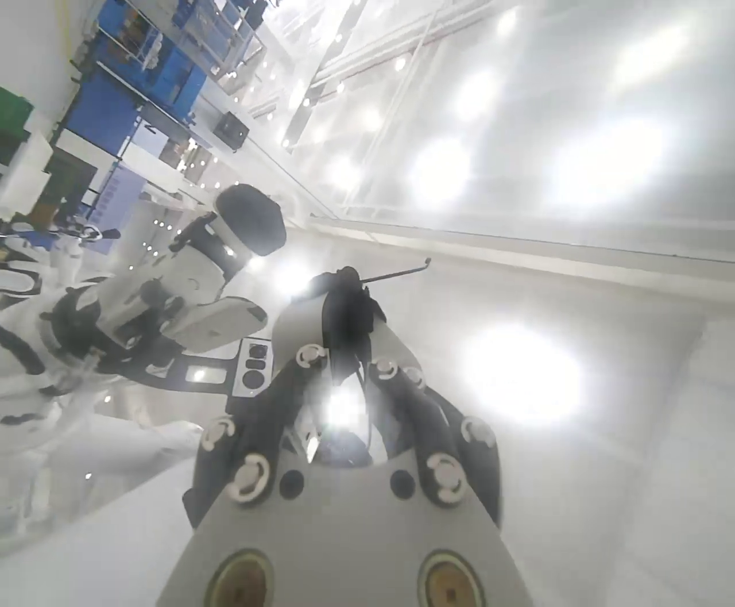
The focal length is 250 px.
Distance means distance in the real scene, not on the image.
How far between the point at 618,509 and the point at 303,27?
8.77 metres

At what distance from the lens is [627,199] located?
1699 mm

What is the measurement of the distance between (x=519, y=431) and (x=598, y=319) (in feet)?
3.04

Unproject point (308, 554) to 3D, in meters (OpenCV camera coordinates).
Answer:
(-0.009, 0.053, 0.053)

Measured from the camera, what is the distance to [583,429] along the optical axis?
156.2 cm

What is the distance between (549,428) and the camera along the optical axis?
1673mm

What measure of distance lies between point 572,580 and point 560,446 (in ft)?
2.09

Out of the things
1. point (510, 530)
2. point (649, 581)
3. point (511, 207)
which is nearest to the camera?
point (649, 581)

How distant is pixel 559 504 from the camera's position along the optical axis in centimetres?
150.2

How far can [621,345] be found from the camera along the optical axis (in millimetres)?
1606

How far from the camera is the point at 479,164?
8.598ft

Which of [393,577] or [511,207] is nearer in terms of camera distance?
[393,577]

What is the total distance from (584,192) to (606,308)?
869 mm

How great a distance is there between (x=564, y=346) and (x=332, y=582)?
2.26 meters

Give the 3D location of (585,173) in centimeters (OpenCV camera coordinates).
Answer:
(172.0, -94.8, 189.7)

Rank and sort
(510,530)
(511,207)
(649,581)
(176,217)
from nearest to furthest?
(649,581) → (510,530) → (511,207) → (176,217)

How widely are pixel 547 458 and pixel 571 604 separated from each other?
0.65 m

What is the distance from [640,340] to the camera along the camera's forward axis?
156.5cm

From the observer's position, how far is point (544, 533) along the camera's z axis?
1.48 metres

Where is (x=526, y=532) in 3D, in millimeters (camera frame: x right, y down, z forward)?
(1030, 1370, 1522)

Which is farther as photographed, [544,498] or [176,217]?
[176,217]

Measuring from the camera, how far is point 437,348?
2332mm

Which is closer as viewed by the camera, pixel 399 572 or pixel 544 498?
pixel 399 572
